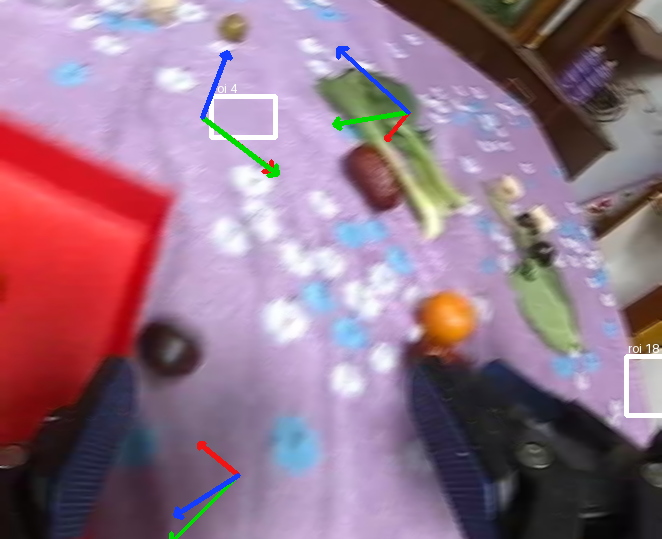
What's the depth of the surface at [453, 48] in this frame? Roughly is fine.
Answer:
~1.38 meters.
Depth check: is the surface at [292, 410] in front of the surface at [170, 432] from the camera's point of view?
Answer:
Nope.
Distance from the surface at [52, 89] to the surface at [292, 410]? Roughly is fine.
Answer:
~0.23 meters.
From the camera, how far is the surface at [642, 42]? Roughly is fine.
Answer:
~1.24 meters.
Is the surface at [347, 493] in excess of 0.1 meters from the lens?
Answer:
Yep.
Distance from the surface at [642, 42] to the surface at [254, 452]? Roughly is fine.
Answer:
~1.81 meters.
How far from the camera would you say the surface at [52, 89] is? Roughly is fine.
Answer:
~0.22 meters.
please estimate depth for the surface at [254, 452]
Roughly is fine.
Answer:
~0.20 meters.
